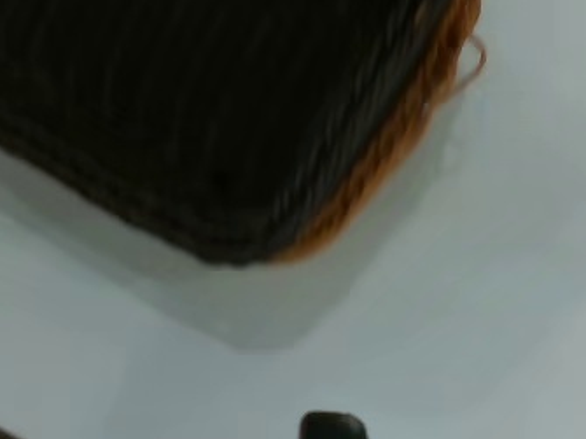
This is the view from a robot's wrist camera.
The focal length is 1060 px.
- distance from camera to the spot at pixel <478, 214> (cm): 57.1
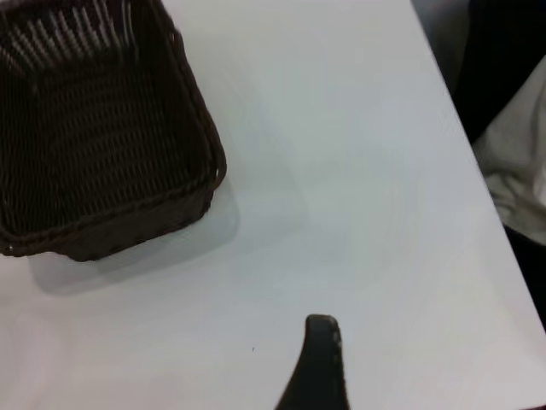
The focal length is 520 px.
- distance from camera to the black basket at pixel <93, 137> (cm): 56.4
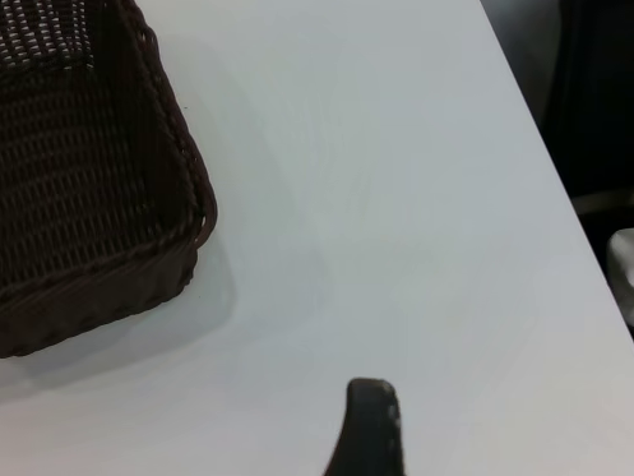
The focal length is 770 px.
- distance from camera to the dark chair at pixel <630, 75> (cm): 89.3
